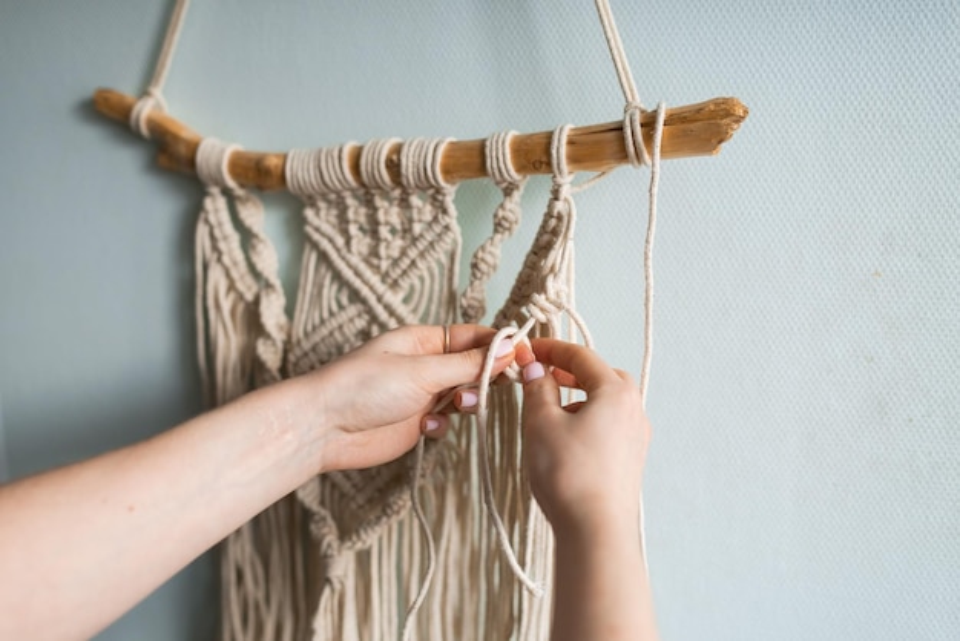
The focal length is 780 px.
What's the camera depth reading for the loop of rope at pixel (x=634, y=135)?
52.4 cm
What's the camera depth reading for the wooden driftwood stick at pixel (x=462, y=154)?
57.9 cm
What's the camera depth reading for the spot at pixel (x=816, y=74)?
55.9 cm
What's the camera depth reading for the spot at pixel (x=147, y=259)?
74.8 cm
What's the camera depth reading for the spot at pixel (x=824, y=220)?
57.3 cm
